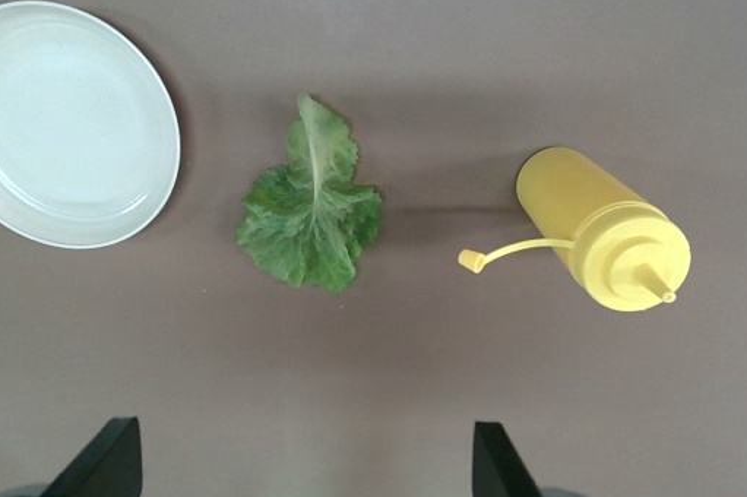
Q1. gripper has to go right for the leaf? (yes/no)
A1. No

Q2. In the tool frame, what is the left/right and up/down move toward the cream plate at (56, 122)? Use cm. Roughly is fine. Say it as you would aloud.
A2. Left twenty-three centimetres and up eleven centimetres

Q3. What is the depth value of the leaf? Use cm. Roughly is fine. Say it as you would aloud.
A3. Forty-eight centimetres

Q4. What vertical correction in the tool frame aligns the tool tip with the leaf? Use cm. Roughly is fine. Say it as you would aloud.
A4. Up three centimetres

